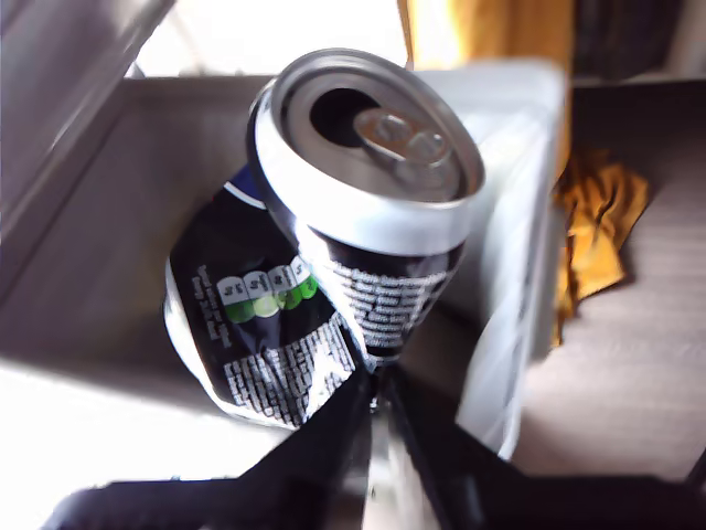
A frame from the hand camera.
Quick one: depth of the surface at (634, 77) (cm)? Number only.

113.8

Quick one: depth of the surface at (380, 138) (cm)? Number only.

11.0

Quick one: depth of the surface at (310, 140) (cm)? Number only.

10.3

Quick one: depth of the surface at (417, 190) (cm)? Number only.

10.2

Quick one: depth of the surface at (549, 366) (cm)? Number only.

87.1

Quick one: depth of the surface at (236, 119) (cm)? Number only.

35.8

